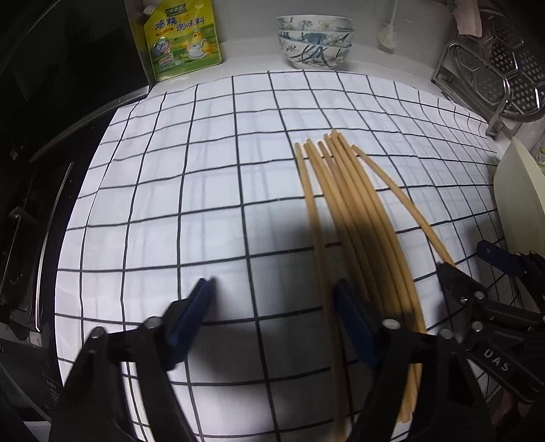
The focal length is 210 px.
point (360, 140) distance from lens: 18 cm
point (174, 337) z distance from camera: 7 cm
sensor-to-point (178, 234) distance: 14 cm
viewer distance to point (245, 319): 11 cm
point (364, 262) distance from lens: 13 cm
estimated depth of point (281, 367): 10 cm
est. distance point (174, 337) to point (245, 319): 5 cm
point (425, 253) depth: 13 cm
